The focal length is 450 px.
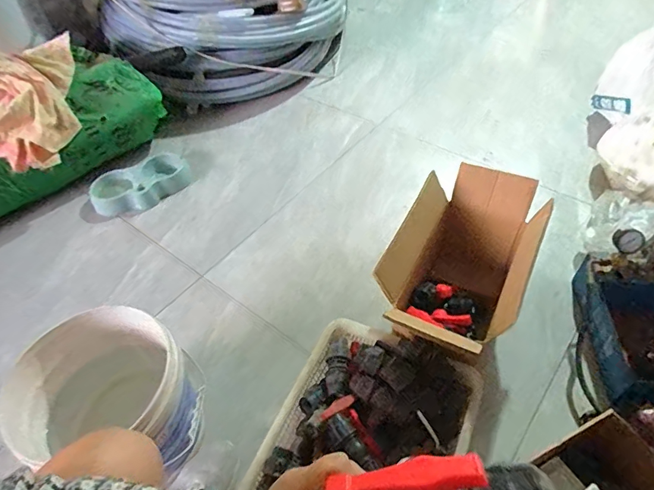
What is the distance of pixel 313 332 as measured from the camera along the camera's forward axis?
1034 millimetres

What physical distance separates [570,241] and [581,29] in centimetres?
141.1

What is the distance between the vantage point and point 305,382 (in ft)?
2.73

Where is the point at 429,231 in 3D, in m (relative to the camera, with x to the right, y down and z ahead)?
(0.213, -0.029, 0.926)

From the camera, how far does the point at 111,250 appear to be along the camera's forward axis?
1198 mm

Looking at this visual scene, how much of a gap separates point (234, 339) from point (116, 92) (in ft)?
2.88

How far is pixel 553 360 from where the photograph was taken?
37.69 inches

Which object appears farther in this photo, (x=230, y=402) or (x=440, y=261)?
(x=440, y=261)

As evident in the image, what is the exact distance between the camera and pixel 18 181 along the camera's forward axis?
1.18 meters

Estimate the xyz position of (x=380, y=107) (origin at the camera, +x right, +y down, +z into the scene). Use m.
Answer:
(0.197, -0.502, 1.632)

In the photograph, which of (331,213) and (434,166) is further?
(434,166)

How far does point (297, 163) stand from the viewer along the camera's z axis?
1.43 metres

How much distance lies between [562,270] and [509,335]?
0.762 feet

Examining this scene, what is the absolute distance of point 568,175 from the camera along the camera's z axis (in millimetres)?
1334

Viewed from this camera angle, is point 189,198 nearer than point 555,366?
No

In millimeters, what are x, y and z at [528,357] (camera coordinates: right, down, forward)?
(439, 245, 971)

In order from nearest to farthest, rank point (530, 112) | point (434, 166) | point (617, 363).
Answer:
point (617, 363)
point (434, 166)
point (530, 112)

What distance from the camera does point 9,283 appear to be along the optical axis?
1.12 m

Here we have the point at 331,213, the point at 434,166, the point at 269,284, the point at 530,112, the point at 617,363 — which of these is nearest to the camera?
the point at 617,363

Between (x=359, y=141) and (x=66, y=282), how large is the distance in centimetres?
96.7

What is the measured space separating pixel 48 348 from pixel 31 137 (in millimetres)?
704

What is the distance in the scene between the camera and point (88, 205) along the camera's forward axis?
127.6cm

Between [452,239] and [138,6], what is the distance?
4.340ft
